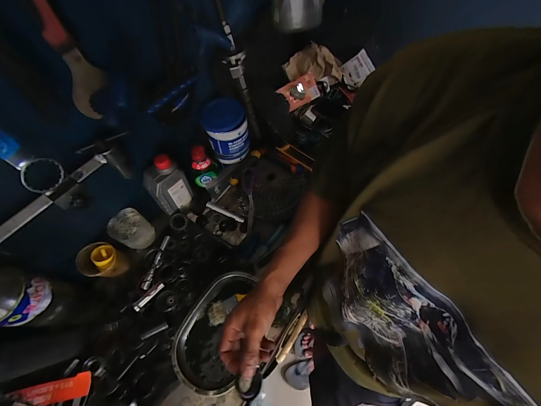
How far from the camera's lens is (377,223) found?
24.7 centimetres

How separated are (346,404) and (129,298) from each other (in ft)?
1.78

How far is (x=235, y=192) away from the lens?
2.167ft

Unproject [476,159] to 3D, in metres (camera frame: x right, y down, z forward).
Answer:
(0.141, -0.030, 0.169)

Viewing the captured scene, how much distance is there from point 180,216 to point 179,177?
112 mm

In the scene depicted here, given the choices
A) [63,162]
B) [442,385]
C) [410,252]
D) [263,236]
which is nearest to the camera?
[410,252]

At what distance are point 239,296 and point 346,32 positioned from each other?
2.801ft

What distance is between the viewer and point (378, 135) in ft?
0.77

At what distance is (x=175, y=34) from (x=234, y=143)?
23.6 centimetres

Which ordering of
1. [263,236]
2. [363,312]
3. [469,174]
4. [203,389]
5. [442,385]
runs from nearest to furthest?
1. [469,174]
2. [442,385]
3. [363,312]
4. [203,389]
5. [263,236]

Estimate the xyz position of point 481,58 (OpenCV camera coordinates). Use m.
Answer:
(0.151, -0.104, 0.176)

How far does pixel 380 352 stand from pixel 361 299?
0.11 m

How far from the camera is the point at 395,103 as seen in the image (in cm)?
21.6

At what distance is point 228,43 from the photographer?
0.48m

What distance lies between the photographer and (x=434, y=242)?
0.653ft

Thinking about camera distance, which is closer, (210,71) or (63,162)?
(63,162)

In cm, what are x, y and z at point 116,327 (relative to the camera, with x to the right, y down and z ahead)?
(-32.1, 26.0, 51.5)

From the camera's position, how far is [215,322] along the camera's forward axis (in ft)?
1.65

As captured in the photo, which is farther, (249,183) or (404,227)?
(249,183)

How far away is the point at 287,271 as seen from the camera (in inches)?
16.59

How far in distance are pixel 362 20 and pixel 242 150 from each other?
611mm

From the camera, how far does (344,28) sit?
778 mm

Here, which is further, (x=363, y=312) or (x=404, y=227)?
(x=363, y=312)
